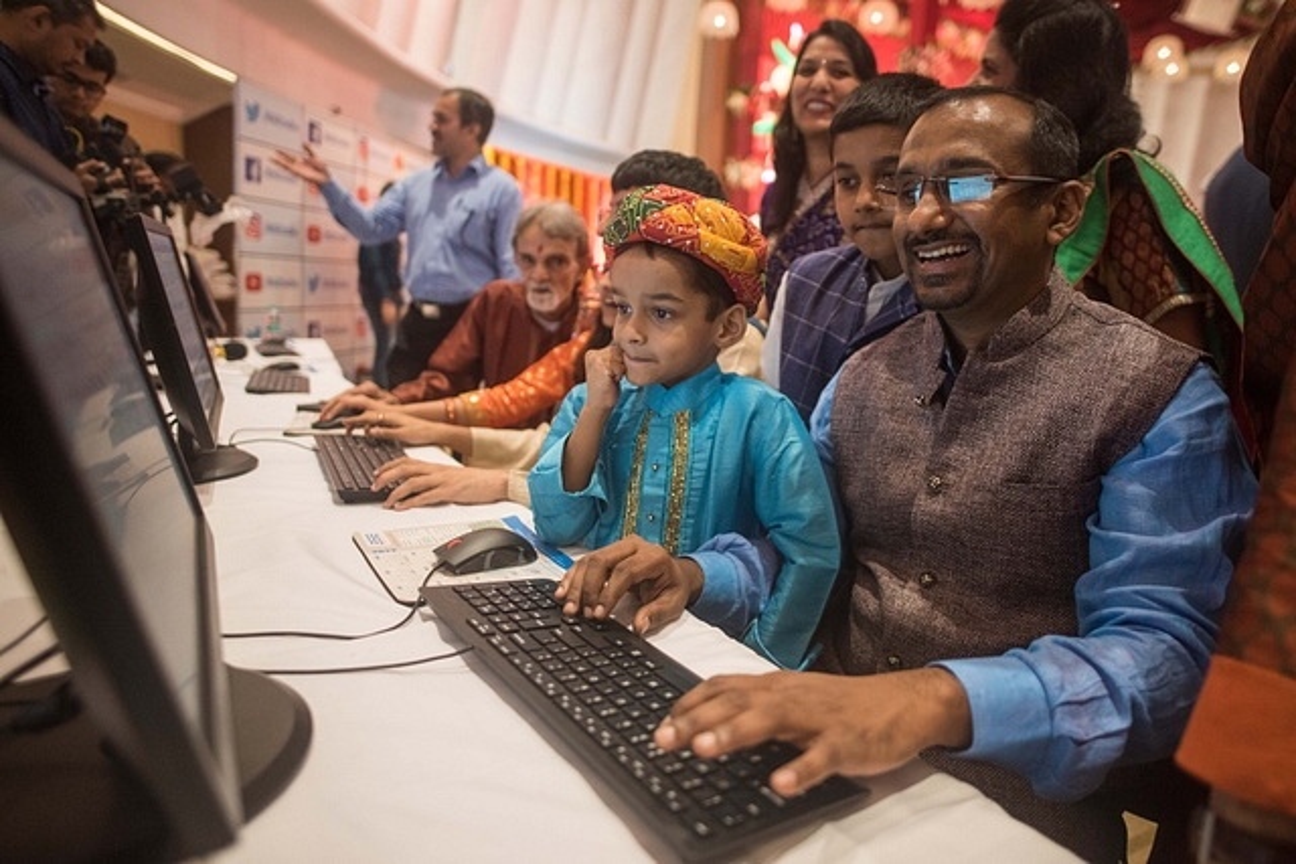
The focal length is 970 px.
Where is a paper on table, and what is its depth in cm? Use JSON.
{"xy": [420, 557], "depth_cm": 100.6}
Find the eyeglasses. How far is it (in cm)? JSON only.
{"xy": [948, 187], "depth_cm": 95.3}
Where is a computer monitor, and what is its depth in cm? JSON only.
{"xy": [181, 353], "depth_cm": 109.1}
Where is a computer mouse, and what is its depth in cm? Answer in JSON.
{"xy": [484, 551], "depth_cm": 97.3}
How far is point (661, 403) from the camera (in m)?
1.167
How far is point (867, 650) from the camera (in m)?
1.044
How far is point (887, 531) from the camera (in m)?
1.032
